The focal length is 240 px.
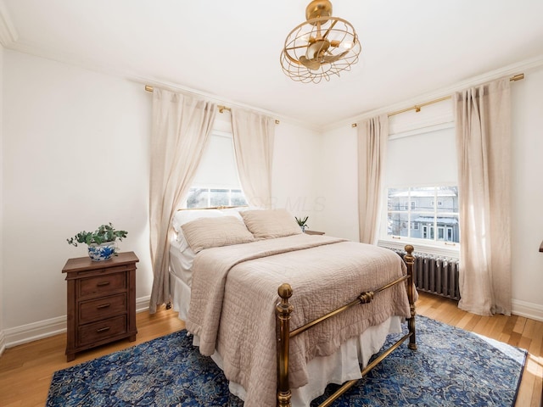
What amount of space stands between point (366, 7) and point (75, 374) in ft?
10.7

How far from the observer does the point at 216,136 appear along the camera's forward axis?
10.5 ft

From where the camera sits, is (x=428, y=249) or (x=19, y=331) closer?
(x=19, y=331)

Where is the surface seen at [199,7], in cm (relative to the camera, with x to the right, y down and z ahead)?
(-50, -138, 168)

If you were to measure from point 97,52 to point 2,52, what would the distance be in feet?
2.24

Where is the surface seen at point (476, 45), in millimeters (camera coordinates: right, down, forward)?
(1794, -1386, 2090)

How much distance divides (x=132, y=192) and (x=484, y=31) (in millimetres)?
3514

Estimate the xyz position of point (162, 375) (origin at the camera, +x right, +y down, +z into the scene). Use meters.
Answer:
(-0.75, 1.18, 1.63)

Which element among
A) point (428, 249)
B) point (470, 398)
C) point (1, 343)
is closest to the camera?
point (470, 398)

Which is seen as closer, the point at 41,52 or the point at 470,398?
the point at 470,398

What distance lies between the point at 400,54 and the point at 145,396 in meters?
3.32

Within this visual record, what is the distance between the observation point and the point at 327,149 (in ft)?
14.2

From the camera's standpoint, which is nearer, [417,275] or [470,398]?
[470,398]

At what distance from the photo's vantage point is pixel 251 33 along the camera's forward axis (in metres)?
1.94

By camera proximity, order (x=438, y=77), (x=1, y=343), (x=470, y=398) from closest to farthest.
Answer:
(x=470, y=398) < (x=1, y=343) < (x=438, y=77)

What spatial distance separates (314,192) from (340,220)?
2.33 feet

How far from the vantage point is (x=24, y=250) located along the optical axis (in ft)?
6.80

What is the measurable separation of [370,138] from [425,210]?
1.27 meters

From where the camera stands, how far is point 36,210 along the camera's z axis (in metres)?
2.12

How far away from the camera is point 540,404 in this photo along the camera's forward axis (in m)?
1.39

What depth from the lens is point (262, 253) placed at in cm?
176

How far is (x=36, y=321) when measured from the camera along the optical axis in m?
2.11

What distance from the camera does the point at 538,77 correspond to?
2.34m
